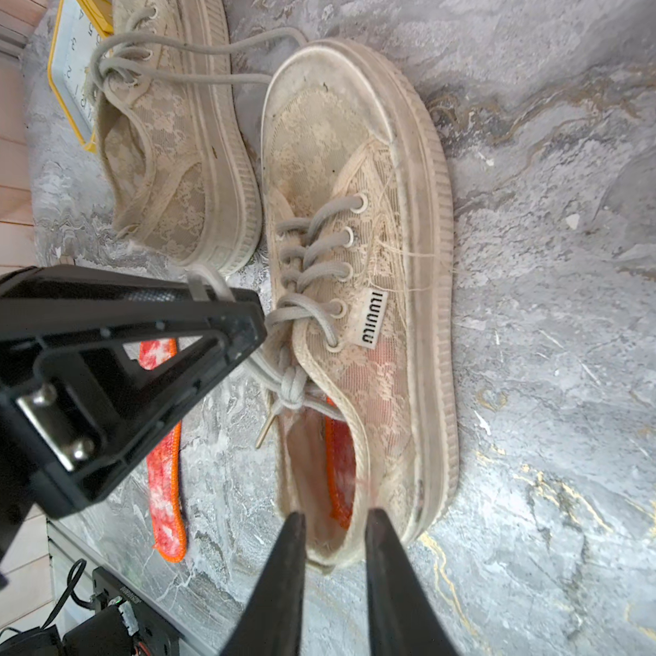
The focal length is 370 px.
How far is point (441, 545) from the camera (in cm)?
21.0
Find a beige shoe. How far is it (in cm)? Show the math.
Position in the image: (354, 363)
Opposite edges: (348, 40), (358, 558)
Apparent span = sqrt((358 - 348)^2 + (558 - 40)^2) = 518 px
Real span: about 22.0 cm
Depth = focal length * real span / apparent span = 370 * 22.0 / 518 = 15.7 cm
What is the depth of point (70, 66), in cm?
37.9
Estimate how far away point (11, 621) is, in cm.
59.5
